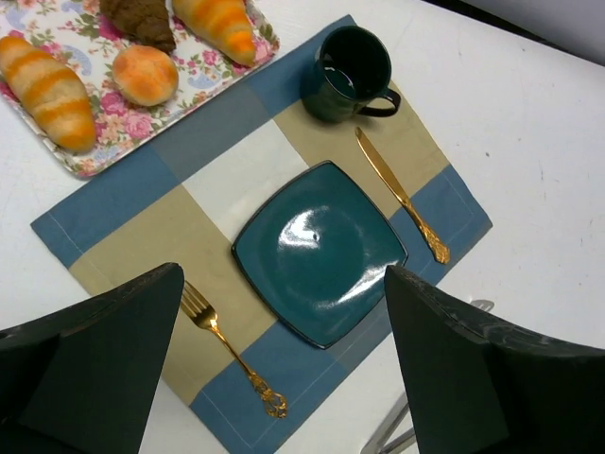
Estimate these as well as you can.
Question: Should someone who says the bread at pixel x=146, y=75 appears right of the gripper in the wrist camera view be corrected?
Answer: Yes

Question: In a copy of this image mirrored left-to-right, is the dark cup at pixel x=347, y=76 to the left or right of the bread at pixel x=146, y=75?
Answer: Left

